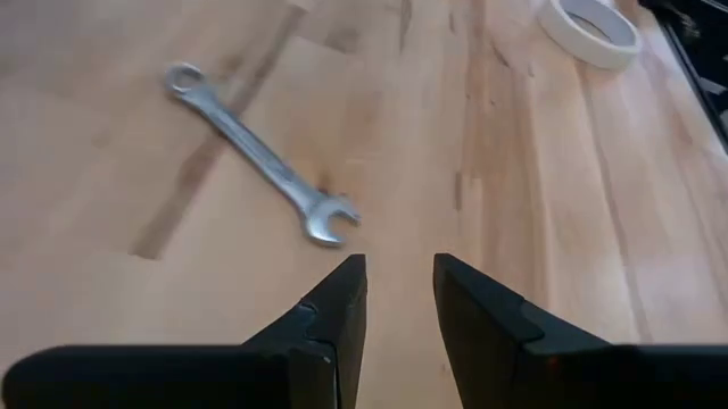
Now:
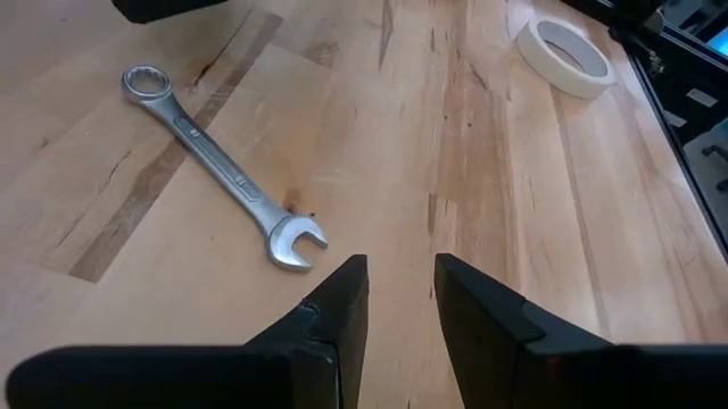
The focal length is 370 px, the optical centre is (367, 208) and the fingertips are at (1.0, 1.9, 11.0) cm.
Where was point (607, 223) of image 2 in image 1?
[637, 195]
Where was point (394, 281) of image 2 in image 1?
[423, 255]
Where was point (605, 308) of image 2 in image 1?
[636, 280]
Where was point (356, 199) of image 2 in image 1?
[384, 179]
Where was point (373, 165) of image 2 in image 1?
[399, 146]
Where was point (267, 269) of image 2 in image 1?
[306, 246]
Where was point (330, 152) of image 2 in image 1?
[357, 136]
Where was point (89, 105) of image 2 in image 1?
[137, 102]
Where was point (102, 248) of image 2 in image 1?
[161, 231]
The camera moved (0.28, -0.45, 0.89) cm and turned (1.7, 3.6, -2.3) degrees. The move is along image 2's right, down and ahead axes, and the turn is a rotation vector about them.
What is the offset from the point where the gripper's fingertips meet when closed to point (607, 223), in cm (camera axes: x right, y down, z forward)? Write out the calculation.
In image 1: (637, 195)
Lens distortion: small
Corrected for the turn = (637, 195) rotated by (-1.7, -3.6, 2.3) degrees = (603, 216)
Parallax in y = 216 - 223 = -7 px, too small to triangulate
Depth by eye ≈ 24.8 cm
Right of the camera ≈ 16.3 cm
Down from the camera ≈ 1.0 cm
From the fingertips = (right, down, depth) - fingertips = (16.3, 1.0, 24.8) - (1.0, 1.9, 11.0) = (15.3, -0.9, 13.8) cm
Would the fingertips close on that exact spot? no
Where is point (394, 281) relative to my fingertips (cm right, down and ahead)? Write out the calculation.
In image 1: (423, 255)
Lens distortion: small
Corrected for the turn = (423, 255) rotated by (-1.7, -3.6, 2.3) degrees = (397, 268)
Parallax in y = 268 - 281 = -13 px
Pixels from centre = 268 - 208 = 60 px
Depth = (focal length × move down - pixels from centre × move ahead) / parallax = (370 × (-0.45) - 60 × 0.89) / (-13) = (-166.5 - 53.4) / (-13) = -219.9 / (-13) = 16.9 cm
Right of the camera = (x - centre x) × depth / focal length = (394 - 367) × 16.9 / 370 = 1.2 cm
Down from the camera = (y - centre y) × depth / focal length = (281 - 208) × 16.9 / 370 = 3.3 cm
From the fingertips = (right, down, depth) - fingertips = (1.2, 3.3, 16.9) - (1.0, 1.9, 11.0) = (0.2, 1.4, 5.9) cm
Would the fingertips close on that exact spot? no
